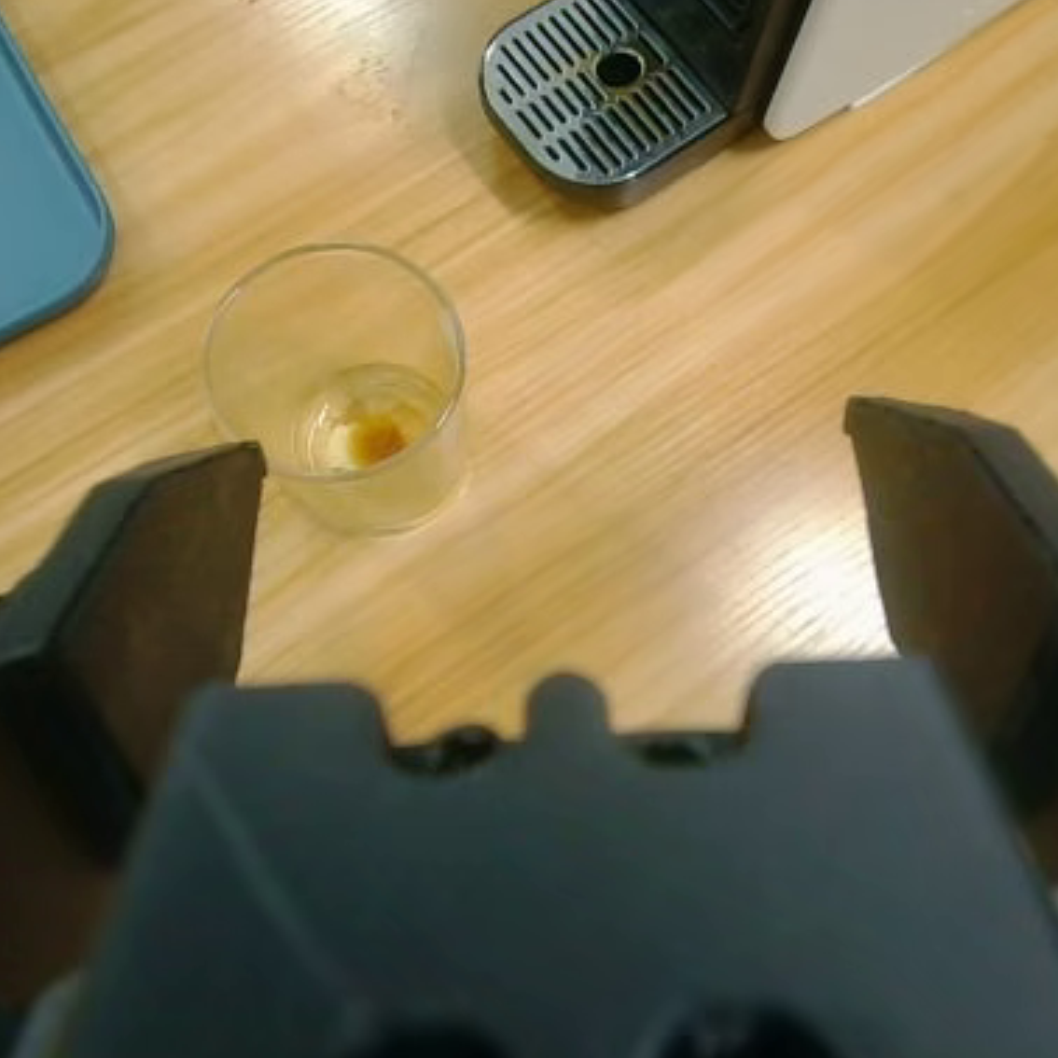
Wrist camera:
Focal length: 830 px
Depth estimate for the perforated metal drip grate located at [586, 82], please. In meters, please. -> 0.324
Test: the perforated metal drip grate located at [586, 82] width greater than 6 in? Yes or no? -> No.
